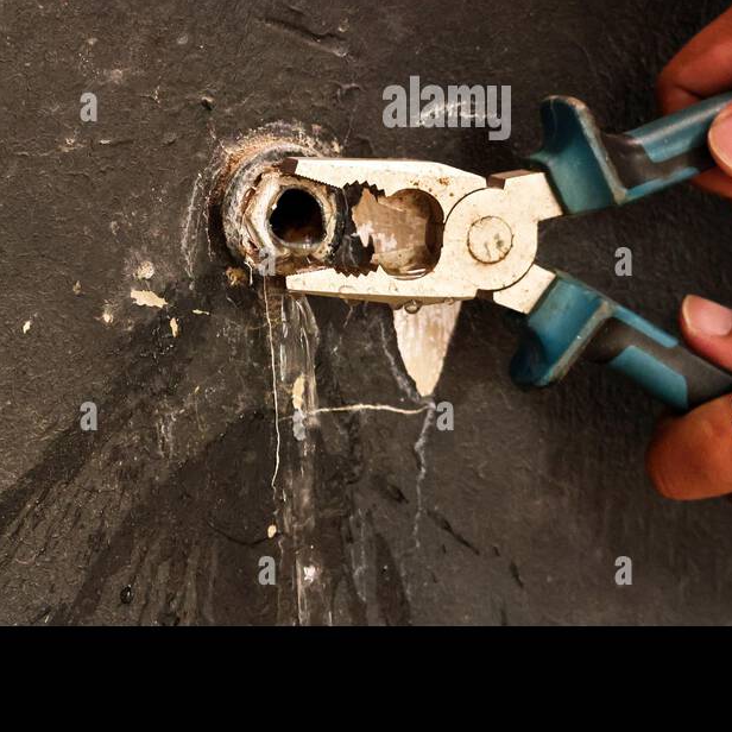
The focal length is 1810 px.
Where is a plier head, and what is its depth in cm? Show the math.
Location: (433, 232)
Edge pixels: (282, 166), (535, 238)
Apparent span = √((535 − 282)² + (238 − 166)²) = 263 px
Physical span ≈ 6.7 cm
Distance from the camera = focal length × physical span ÷ apparent span = 1810 × 6.7 ÷ 263 = 46.1 cm
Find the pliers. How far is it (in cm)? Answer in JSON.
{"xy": [509, 243], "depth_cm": 46.0}
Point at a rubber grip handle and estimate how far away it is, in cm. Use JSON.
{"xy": [631, 152], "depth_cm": 46.3}
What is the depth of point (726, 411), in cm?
48.1
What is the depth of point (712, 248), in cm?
52.9
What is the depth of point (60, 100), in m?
0.456
